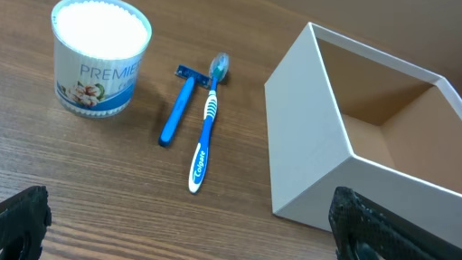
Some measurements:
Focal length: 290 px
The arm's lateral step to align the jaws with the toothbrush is 13 mm right.
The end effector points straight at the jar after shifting 68 mm left and 2 mm up.
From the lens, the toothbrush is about 288 mm away.
